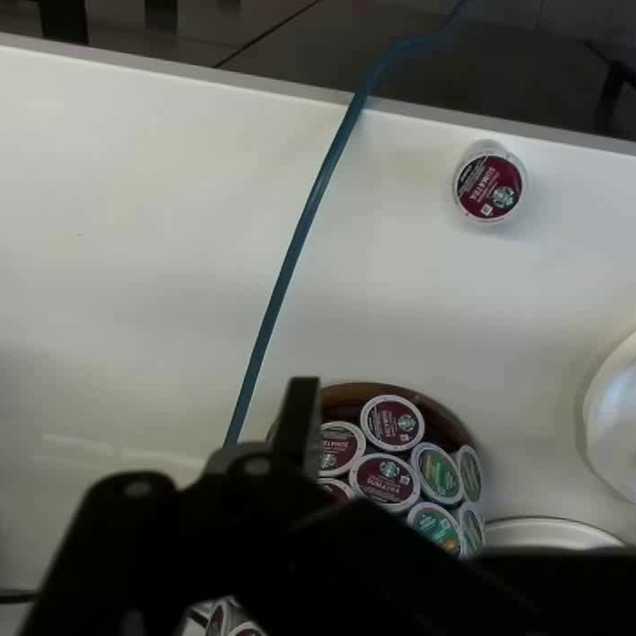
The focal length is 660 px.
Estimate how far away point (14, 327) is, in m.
0.518
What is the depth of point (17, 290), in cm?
49.9
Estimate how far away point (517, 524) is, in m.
0.572
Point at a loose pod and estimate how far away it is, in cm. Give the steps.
Location: (491, 187)
Edge pixels: (470, 219), (511, 152)
Apparent size = √((511 - 470)² + (219 - 152)²) = 79 px
Real size ≈ 4.9 cm
Distance from the camera = focal length · real size / apparent size = 660 · 4.9 / 79 = 40.9 cm
